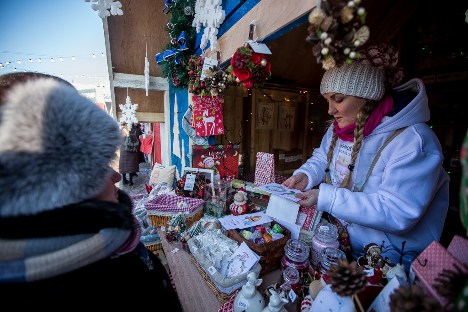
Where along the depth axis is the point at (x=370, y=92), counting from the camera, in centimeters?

76.9 centimeters

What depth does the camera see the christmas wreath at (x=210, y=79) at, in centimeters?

107.5 centimeters

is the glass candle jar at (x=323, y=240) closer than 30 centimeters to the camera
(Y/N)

N

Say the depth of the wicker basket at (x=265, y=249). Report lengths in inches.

31.5 inches

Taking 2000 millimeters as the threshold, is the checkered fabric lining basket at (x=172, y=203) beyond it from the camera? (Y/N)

N

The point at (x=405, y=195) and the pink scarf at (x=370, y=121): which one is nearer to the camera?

the point at (x=405, y=195)

